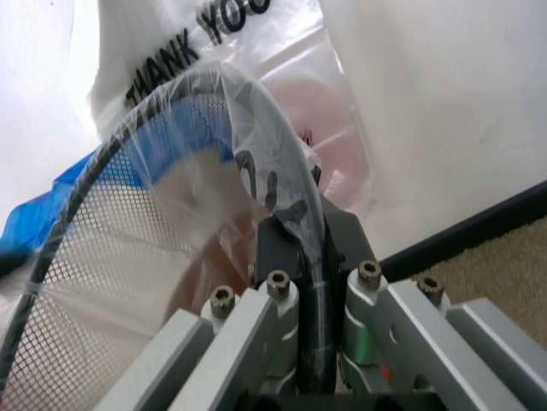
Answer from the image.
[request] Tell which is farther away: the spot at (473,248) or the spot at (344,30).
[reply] spot at (473,248)
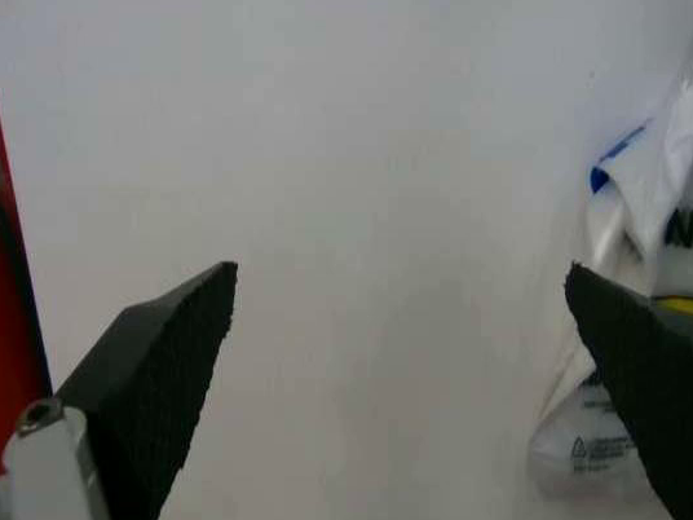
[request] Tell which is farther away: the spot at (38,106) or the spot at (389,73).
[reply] spot at (38,106)
